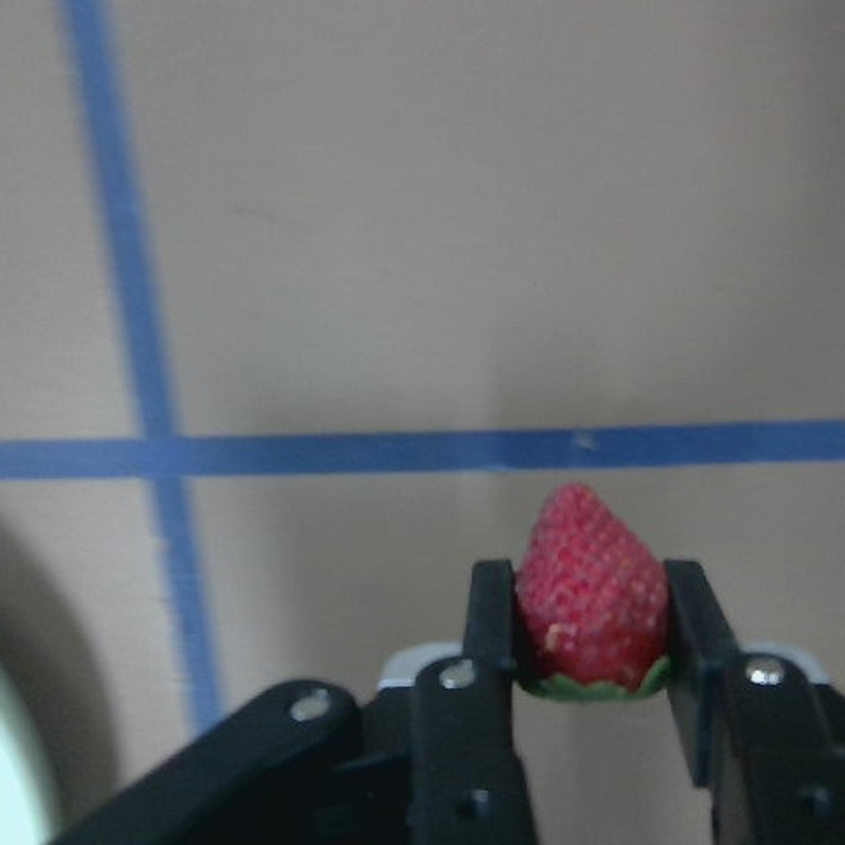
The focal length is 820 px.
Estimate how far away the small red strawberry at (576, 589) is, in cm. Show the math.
Physical size ≈ 2.6 cm
Endpoints: (516, 589), (666, 589)
Size in the image = 666 − 516 = 150 px
Depth = focal length × physical size ÷ size in the image = 820 × 2.6 ÷ 150 = 14.2 cm
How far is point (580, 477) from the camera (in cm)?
20.7
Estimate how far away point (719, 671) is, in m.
0.117
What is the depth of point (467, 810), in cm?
7.9
